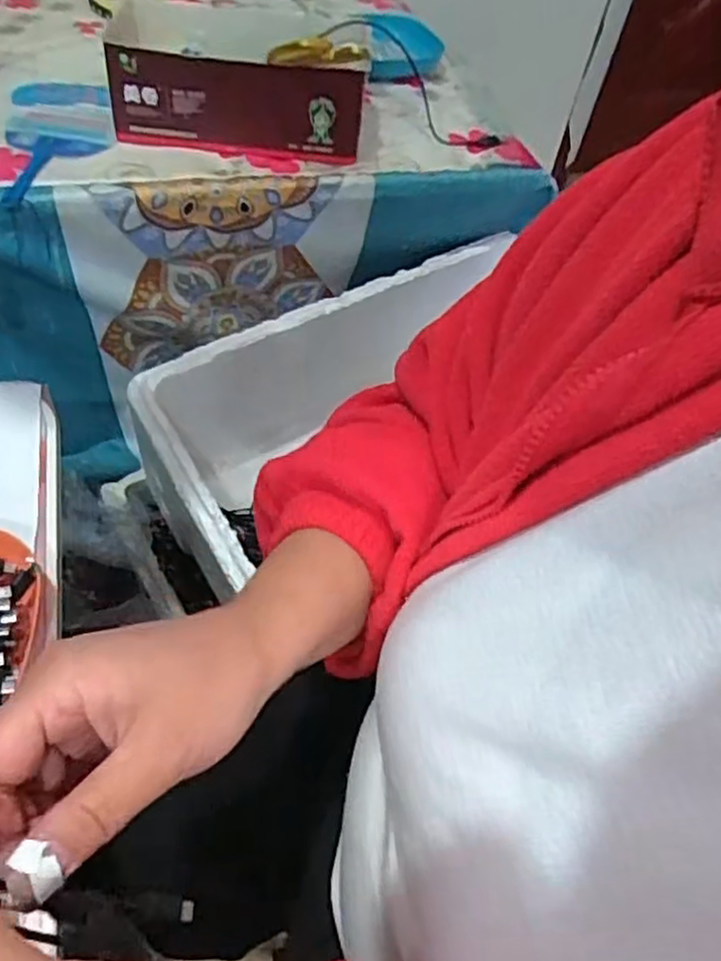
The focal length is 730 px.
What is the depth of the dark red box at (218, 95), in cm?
73.4
